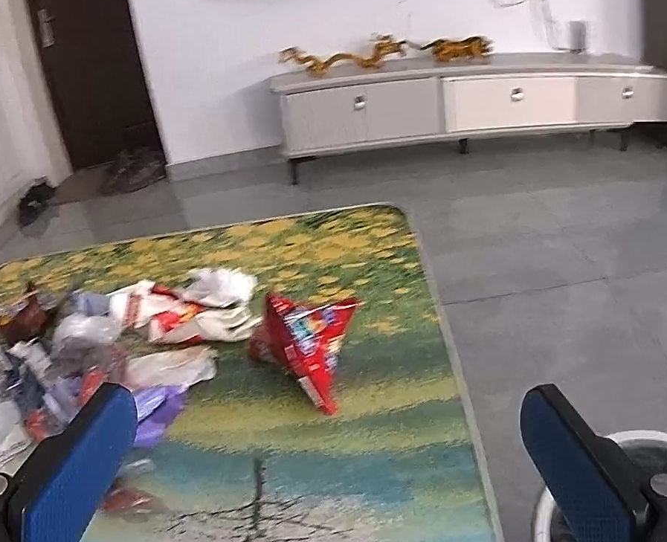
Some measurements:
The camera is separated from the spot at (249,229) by 0.528 meters.
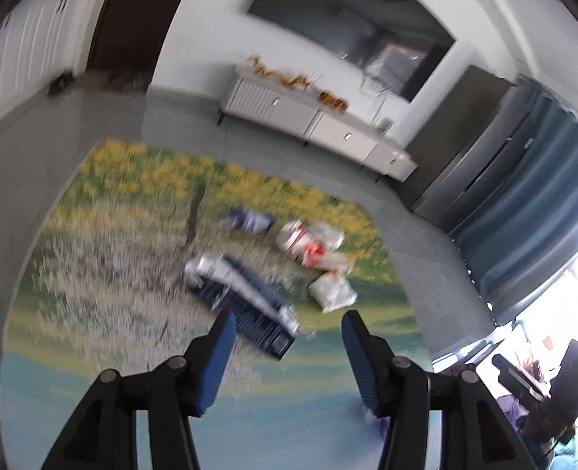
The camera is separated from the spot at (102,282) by 0.198 meters.
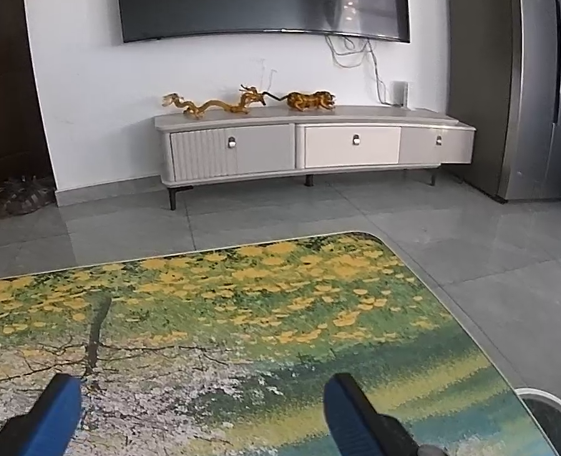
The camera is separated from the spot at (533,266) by 1.429 meters.
